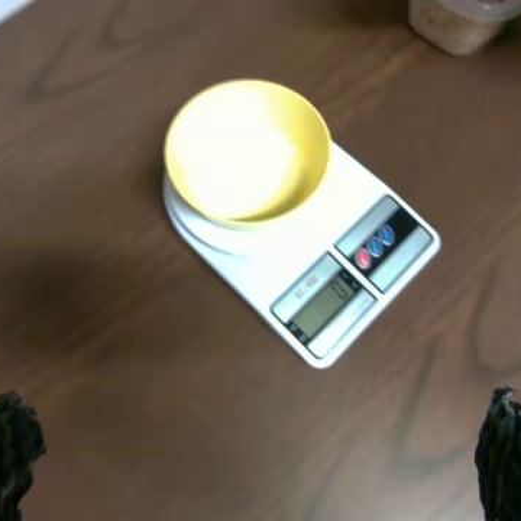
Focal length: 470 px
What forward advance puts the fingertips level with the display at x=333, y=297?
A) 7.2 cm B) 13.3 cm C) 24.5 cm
C
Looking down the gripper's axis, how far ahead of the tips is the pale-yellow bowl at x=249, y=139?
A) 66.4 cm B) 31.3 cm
B
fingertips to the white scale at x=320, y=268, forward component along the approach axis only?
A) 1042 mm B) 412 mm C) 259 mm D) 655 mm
C
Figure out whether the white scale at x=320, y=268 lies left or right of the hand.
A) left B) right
B
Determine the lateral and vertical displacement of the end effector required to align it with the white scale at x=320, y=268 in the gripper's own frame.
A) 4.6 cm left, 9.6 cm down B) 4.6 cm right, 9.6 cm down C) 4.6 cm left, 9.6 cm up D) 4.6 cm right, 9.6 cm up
B
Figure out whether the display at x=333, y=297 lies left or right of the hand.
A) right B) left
A
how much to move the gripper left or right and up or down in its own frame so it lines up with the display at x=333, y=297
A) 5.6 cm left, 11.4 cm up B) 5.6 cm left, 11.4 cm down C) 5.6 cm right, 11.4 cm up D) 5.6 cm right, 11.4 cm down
D
